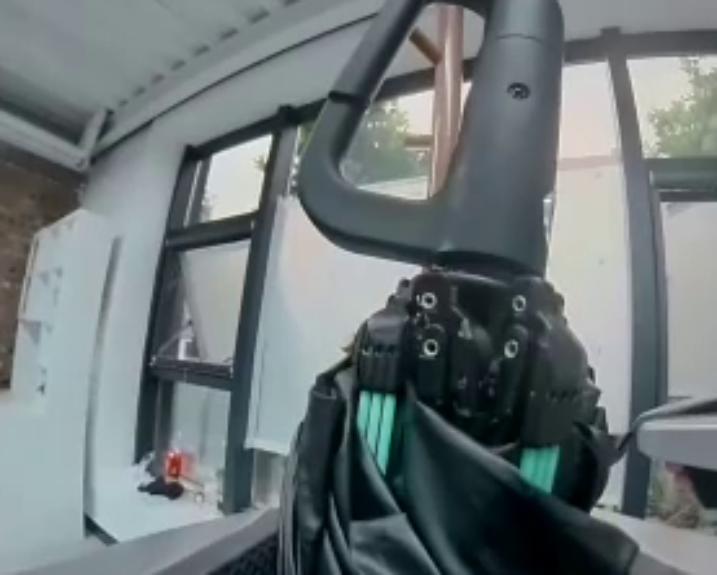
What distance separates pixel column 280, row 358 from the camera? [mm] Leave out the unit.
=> 1879
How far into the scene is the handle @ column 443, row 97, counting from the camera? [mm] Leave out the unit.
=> 411
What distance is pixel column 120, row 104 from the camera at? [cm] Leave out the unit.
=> 264.8
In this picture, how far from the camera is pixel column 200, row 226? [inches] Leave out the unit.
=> 93.3
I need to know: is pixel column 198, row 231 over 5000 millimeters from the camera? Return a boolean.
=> false
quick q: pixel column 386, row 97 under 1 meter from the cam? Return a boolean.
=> false
